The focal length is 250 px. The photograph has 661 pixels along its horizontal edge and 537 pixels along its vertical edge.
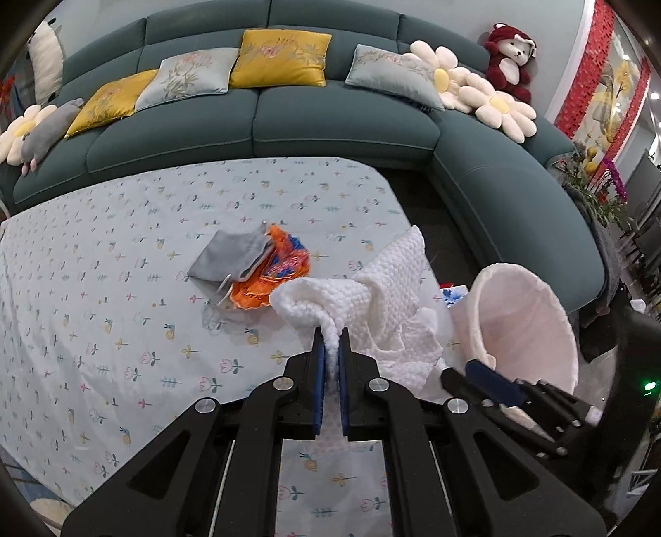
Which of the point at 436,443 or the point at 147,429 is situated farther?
the point at 147,429

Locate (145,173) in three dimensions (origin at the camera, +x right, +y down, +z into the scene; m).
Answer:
(-0.371, -0.189, 0.381)

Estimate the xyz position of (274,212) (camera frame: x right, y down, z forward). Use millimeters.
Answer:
(-81, -80, 353)

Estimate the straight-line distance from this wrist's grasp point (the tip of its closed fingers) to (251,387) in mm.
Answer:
139

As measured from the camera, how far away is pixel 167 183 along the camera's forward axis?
1.211 ft

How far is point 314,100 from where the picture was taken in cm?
76.0

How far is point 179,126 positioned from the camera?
0.637 metres

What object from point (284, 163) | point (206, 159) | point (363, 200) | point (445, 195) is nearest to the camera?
point (363, 200)

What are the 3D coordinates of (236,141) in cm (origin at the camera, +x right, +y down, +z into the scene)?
(-30.9, -41.2, 71.5)

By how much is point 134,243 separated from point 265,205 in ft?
0.687

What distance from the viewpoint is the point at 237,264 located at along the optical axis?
25.4 centimetres

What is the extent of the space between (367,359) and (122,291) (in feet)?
1.050

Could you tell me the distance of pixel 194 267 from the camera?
0.902 feet

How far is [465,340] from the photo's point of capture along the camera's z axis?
25.7cm

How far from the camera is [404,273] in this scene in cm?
14.0

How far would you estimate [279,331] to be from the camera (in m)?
0.254

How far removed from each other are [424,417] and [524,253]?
0.663 m

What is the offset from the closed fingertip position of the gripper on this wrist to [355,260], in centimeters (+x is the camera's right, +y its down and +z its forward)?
(3.0, -4.6, 19.0)

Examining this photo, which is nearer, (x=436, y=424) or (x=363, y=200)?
(x=436, y=424)

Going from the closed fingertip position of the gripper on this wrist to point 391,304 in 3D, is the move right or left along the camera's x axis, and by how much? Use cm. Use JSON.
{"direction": "right", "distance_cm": 3.2}

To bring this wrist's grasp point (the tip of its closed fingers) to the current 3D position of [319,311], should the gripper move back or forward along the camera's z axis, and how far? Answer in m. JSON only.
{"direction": "back", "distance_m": 0.019}

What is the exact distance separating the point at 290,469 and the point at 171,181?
46.2 cm

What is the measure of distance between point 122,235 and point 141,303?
0.460 ft

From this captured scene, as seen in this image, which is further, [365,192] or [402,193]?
[402,193]

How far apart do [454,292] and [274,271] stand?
53.4 centimetres

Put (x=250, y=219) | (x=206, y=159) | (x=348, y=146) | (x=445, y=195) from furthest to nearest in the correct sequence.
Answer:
(x=445, y=195), (x=348, y=146), (x=206, y=159), (x=250, y=219)

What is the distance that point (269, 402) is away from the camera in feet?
0.222
